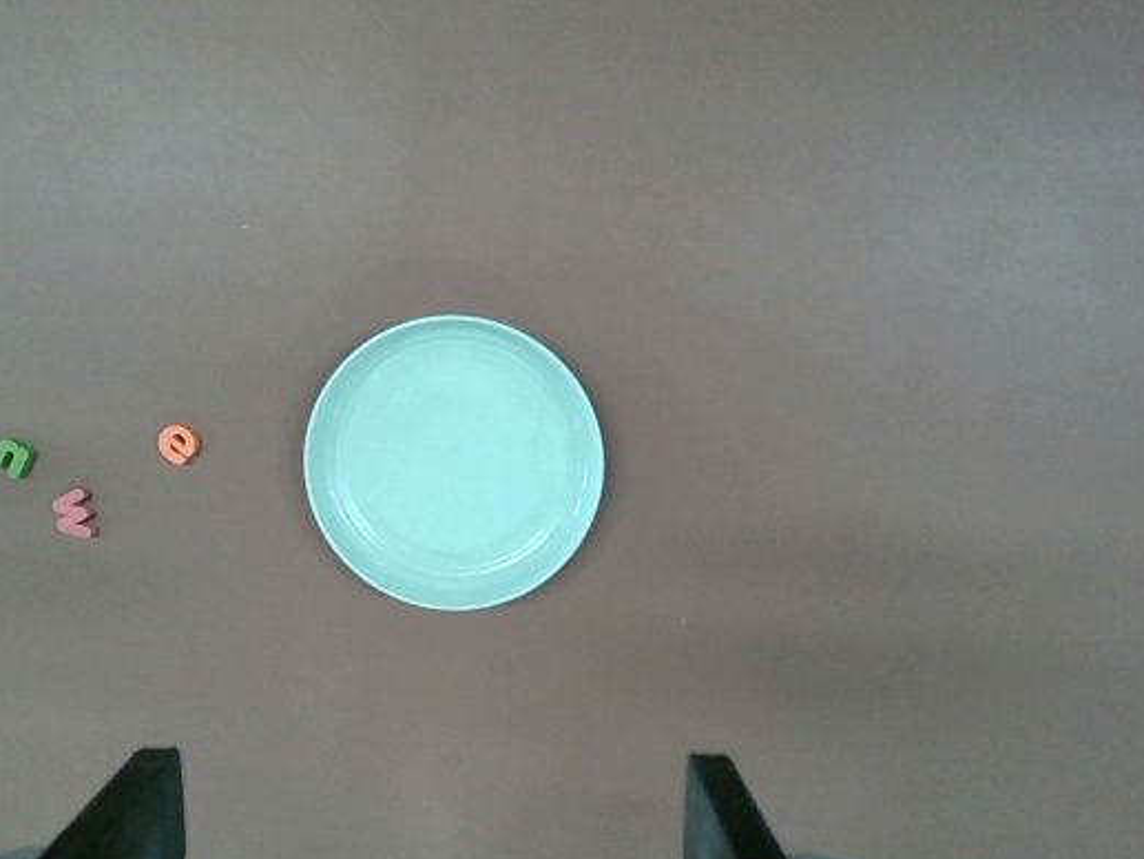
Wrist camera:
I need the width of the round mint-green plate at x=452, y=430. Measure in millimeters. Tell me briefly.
Looks like 197 mm.
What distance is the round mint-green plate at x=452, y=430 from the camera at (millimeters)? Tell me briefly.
Close to 582 mm.
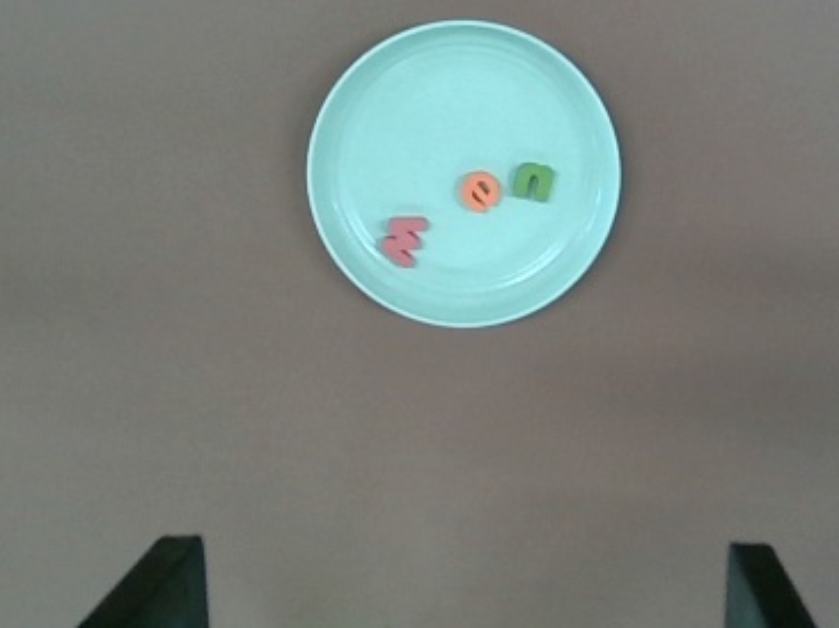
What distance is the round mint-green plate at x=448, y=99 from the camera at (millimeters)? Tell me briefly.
Close to 569 mm.
